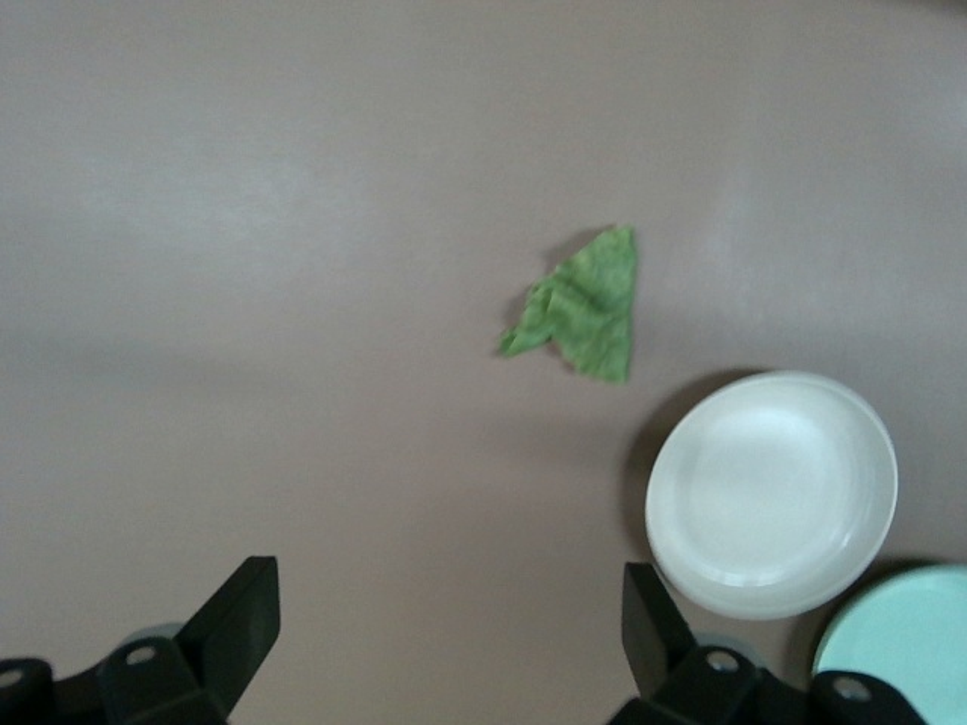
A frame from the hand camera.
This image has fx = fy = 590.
Q: How far away is the plate at pixel (771, 502) from the hand's fingertips?
A: 38.6 cm
